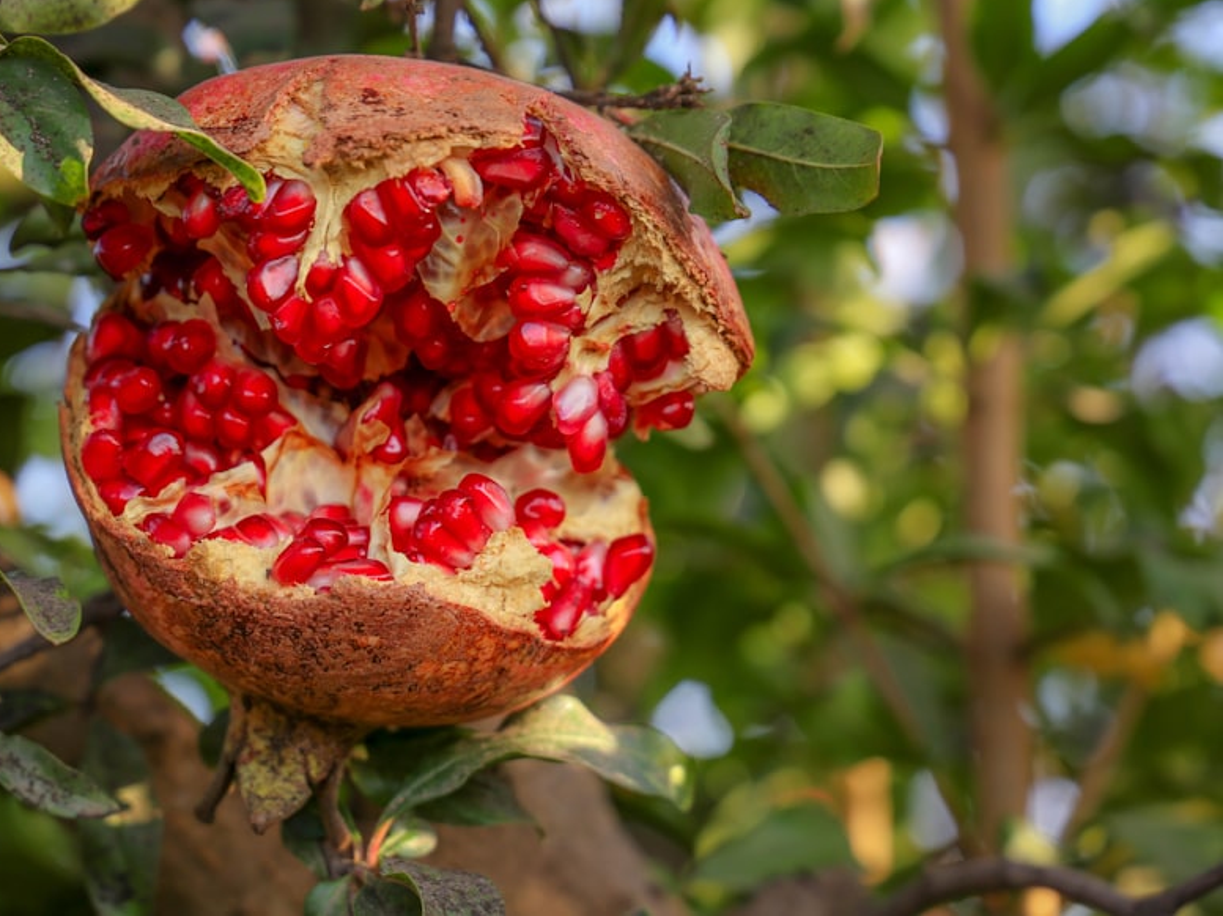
checking depth order, the split pomegranate at pixel (389, 383) or the thin twig at pixel (836, 594) nearer the camera?
The split pomegranate
I'm trying to figure out if the sunlit leaf at pixel (145, 110) or the green leaf at pixel (561, 745) is closer to the camera. Which?
The sunlit leaf
I need to know: is the point at (307, 166) over 80 centimetres from the camera? Answer yes or no.
No
What's the camera depth reading for the point at (107, 214) (centimeters)?
36 centimetres
The point at (339, 112): more than 10 centimetres from the lens or not? Answer yes or no.
Yes
The point at (52, 98) is how far from the camera (centimeters)?
32 centimetres
